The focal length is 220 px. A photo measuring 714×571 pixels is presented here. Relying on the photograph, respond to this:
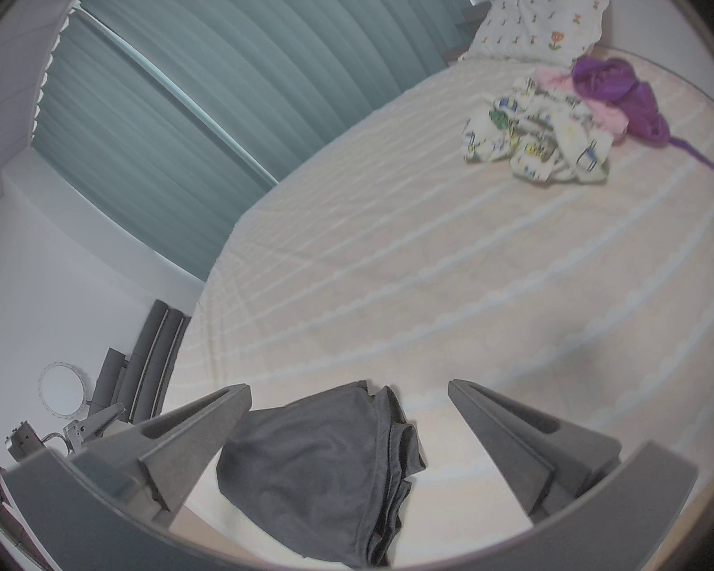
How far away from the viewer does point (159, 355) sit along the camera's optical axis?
4.912 feet

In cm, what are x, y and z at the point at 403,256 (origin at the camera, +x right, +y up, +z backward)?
(7.2, 4.3, -32.5)

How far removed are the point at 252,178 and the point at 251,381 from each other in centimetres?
152.9

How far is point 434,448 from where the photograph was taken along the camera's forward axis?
0.584 feet

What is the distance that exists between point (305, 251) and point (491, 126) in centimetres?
46.9

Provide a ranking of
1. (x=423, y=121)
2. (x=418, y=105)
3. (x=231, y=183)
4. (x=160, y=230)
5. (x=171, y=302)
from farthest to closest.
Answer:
(x=171, y=302) → (x=160, y=230) → (x=231, y=183) → (x=418, y=105) → (x=423, y=121)

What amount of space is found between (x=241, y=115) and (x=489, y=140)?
1482 millimetres

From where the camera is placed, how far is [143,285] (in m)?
1.542

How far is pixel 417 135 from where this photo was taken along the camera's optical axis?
0.505 m

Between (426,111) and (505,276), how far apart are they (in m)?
0.648

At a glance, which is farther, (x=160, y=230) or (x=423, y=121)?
(x=160, y=230)

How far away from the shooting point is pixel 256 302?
0.524m

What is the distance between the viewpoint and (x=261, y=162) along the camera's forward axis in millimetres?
1319

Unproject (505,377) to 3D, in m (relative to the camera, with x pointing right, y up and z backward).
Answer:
(0.142, -0.088, -0.176)

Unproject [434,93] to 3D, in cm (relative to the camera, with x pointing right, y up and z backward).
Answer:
(30.3, 70.9, -61.6)

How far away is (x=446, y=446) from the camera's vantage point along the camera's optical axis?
17.3cm

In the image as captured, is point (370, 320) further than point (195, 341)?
No

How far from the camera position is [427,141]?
462 mm

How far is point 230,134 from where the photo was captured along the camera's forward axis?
3.670 ft

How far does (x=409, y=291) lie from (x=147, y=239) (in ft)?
8.520

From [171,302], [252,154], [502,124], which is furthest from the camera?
[171,302]

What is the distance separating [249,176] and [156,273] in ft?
4.836

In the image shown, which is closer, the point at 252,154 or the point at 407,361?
the point at 407,361
